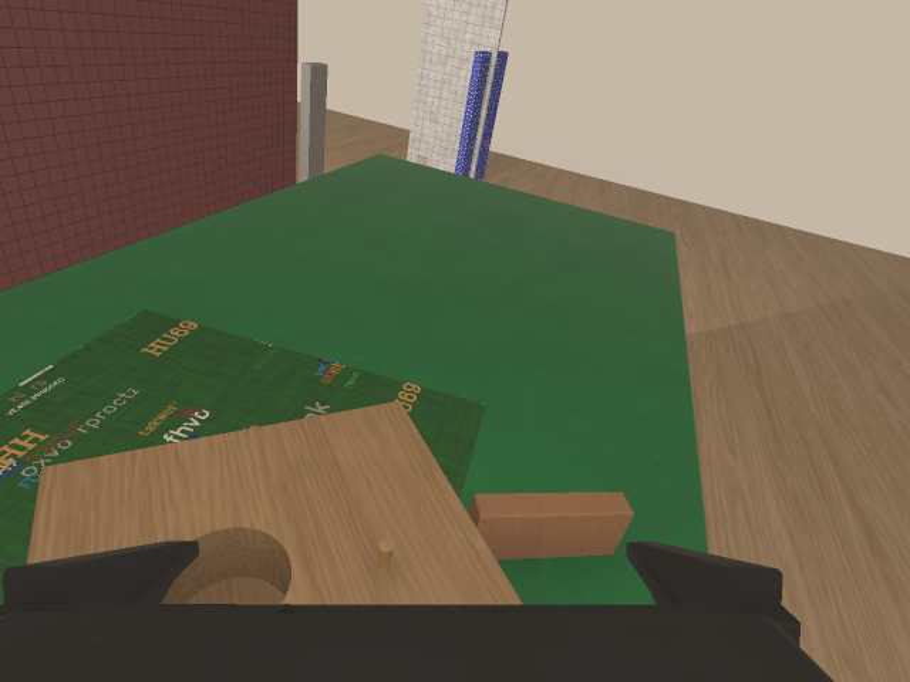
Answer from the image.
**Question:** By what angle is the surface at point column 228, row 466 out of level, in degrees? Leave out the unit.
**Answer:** 0

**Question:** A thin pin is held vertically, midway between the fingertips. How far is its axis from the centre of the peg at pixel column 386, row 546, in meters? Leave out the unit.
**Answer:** 0.02

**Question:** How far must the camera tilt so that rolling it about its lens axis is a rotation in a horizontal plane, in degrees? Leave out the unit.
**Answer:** 58

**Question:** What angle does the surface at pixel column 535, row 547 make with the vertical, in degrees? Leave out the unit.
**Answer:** 0

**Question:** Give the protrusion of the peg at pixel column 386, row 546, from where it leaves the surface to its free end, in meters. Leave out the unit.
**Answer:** 0.01

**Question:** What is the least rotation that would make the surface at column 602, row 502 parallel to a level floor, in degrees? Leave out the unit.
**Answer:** 0

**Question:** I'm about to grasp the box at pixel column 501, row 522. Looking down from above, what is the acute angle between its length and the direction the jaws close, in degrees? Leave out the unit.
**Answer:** 9

